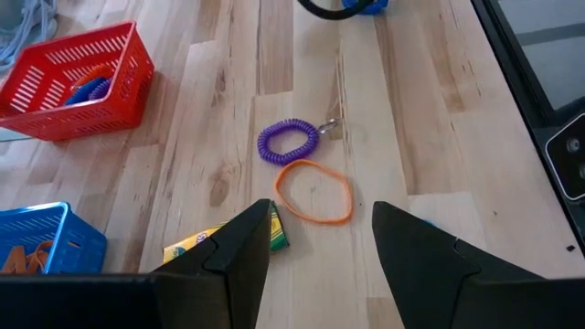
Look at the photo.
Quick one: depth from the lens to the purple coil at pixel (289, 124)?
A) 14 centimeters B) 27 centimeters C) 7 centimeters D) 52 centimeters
B
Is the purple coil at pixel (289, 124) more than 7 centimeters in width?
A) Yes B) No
B
